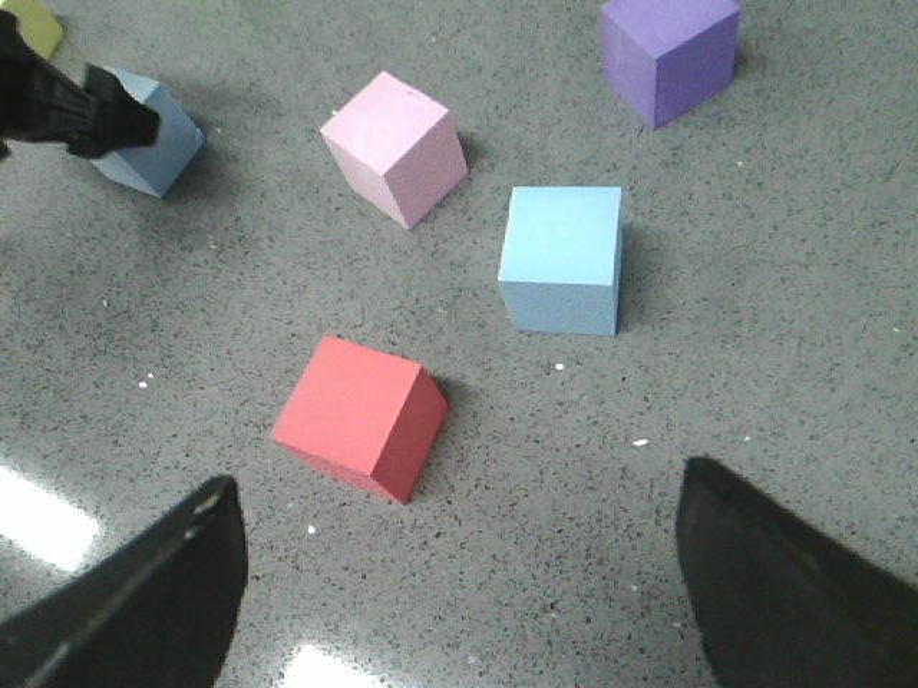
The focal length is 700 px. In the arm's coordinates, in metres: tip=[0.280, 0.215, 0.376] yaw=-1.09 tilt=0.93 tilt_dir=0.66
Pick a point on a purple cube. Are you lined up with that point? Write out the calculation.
Purple cube: pixel (667, 49)
Where the gripper would land, going straight down: (604, 675)
Gap right in the image ≈ 0.081 m
Gap up in the image ≈ 0.320 m
Image right, in the arm's axes = (cos(yaw), sin(yaw)) = (cos(-1.09), sin(-1.09)) = (0.462, -0.887)
Image up, in the arm's axes = (-sin(yaw), cos(yaw)) = (0.887, 0.462)
Move = gap right * image right + gap up * image up = 0.081 * (0.462, -0.887) + 0.320 * (0.887, 0.462) = (0.321, 0.076) m
Target = tip + move = (0.280, 0.215) + (0.321, 0.076) = (0.601, 0.291) m
Distance to move = sqrt(0.321^2 + 0.076^2) = 0.330 m
Lined up (within 0.02 m)? 0.330 >= 0.02, so no
